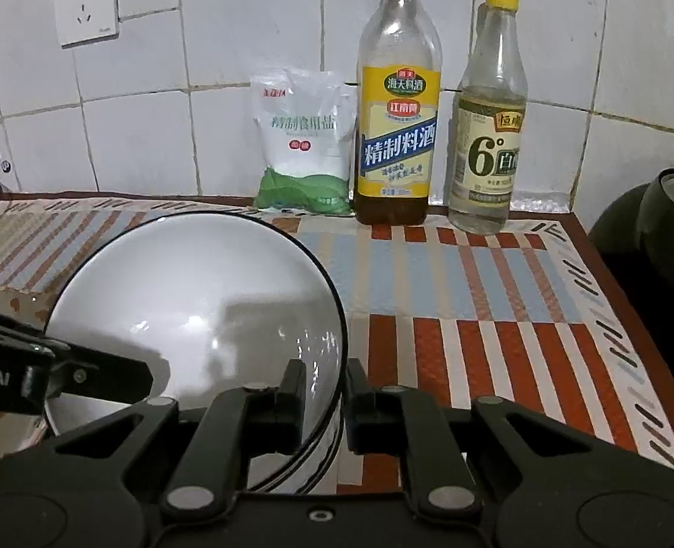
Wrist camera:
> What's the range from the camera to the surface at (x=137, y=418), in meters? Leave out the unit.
0.08
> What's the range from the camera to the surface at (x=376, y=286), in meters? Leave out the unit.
0.37
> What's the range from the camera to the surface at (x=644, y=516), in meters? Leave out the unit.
0.05
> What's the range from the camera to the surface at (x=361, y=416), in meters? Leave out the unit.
0.09
